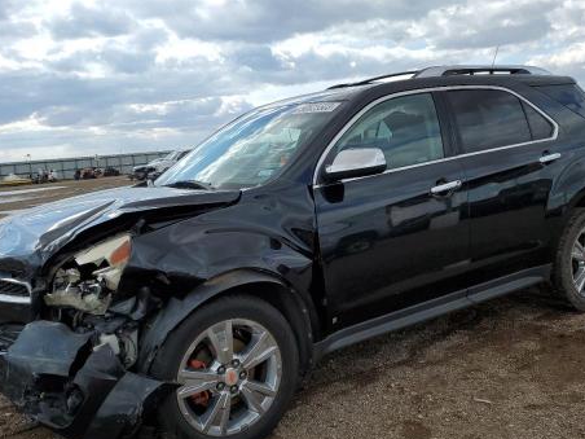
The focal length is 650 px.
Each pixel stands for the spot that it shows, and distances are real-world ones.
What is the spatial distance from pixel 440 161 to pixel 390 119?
1.40ft

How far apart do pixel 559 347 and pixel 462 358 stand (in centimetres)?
67

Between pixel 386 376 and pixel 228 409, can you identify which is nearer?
pixel 228 409

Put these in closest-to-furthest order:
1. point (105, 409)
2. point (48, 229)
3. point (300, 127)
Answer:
point (105, 409) → point (48, 229) → point (300, 127)

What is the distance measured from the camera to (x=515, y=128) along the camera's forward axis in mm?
4643

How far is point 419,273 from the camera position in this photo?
396 cm

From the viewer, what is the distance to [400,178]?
3.92 metres

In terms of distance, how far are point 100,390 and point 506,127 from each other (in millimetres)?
3265

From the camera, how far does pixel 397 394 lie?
386cm

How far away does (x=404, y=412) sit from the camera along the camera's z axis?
142 inches

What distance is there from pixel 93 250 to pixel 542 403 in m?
2.54

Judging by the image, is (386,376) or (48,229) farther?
(386,376)

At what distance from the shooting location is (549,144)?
15.6ft

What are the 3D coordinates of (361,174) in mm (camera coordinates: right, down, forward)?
(390, -254, 3652)

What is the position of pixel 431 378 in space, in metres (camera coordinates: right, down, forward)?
(0.88, 1.01, 4.06)

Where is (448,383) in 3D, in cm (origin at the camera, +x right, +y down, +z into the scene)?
(96, 102, 395)

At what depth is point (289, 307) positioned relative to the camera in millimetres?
3417

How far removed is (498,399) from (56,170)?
6802cm

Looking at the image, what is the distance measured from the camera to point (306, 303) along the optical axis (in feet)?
11.4

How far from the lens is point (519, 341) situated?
4.60 meters

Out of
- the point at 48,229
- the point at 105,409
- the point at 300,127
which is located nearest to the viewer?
the point at 105,409

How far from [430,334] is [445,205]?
128 centimetres

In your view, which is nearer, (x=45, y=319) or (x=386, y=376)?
(x=45, y=319)
